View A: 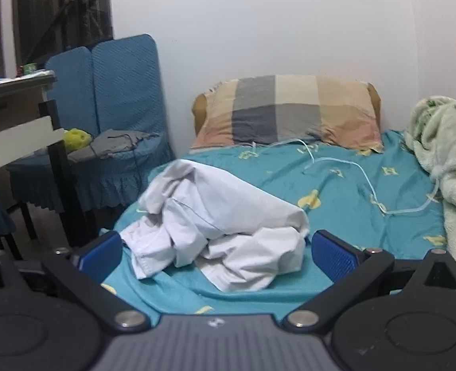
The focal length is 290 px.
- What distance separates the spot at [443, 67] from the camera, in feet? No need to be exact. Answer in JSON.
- {"estimate_ft": 3}
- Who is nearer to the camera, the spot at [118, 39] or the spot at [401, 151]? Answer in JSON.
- {"estimate": "spot at [401, 151]"}
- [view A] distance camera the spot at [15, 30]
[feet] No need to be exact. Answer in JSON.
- {"estimate_ft": 5}
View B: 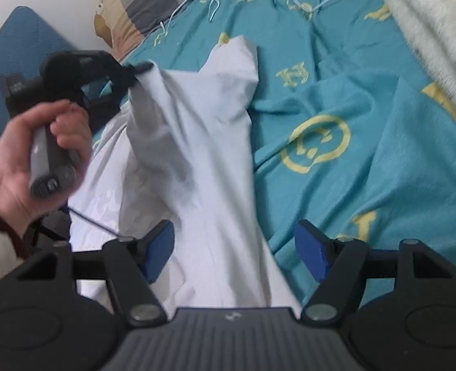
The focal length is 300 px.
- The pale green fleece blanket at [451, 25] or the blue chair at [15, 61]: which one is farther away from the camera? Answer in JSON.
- {"estimate": "blue chair"}
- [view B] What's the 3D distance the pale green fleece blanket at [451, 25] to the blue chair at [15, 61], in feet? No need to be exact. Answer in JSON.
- {"estimate_ft": 5}
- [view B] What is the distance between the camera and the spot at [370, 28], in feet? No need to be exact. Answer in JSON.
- {"estimate_ft": 1}
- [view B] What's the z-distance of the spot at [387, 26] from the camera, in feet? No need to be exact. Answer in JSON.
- {"estimate_ft": 1}
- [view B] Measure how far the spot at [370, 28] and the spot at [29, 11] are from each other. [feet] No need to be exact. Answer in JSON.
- {"estimate_ft": 5}
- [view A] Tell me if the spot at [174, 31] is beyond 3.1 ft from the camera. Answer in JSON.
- {"estimate": true}
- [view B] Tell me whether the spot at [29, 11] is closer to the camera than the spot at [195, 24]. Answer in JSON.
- {"estimate": false}
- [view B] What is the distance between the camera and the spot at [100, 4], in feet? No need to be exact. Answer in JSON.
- {"estimate_ft": 3}
